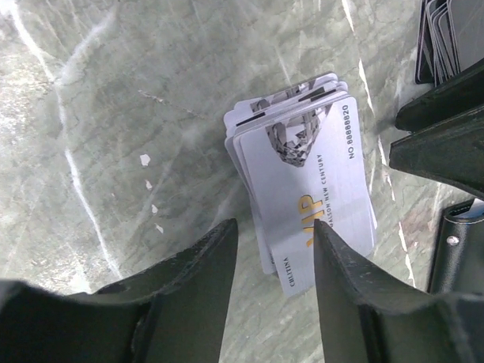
**What is the current distance between the fingertips and the card holder located at (480,249)?
[A] 15.6cm [B] 32.3cm [C] 3.6cm [D] 7.5cm**
A

